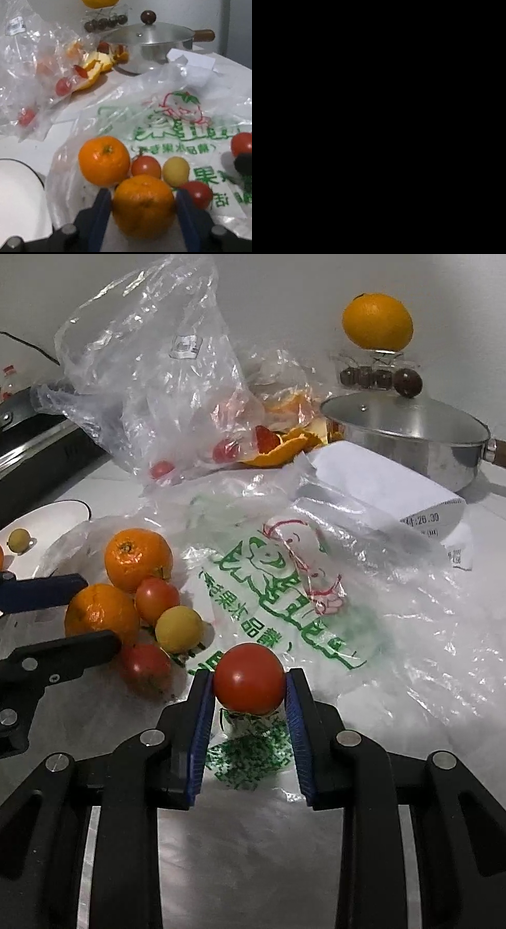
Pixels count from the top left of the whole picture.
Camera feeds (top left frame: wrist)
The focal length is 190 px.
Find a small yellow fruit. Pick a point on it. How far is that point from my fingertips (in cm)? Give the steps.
Where the fingertips would meet: pixel (142, 196), depth ≈ 13.1 cm
Small yellow fruit: pixel (176, 170), depth ≈ 15.1 cm
Forward = object depth − fingertip depth = 15.1 − 13.1 = 2.0 cm
Right of the fingertips ≈ 2.8 cm
Down from the fingertips ≈ -1.5 cm
Distance = √(forward² + right² + down²) = √(2.0² + 2.8² + (-1.5)²) = 3.8 cm
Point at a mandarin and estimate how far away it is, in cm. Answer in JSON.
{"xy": [143, 207], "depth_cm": 11.0}
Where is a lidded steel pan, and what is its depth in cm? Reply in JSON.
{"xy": [153, 40], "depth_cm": 27.2}
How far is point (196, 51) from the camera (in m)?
0.391
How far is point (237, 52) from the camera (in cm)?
46.7
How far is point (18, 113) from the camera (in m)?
0.222
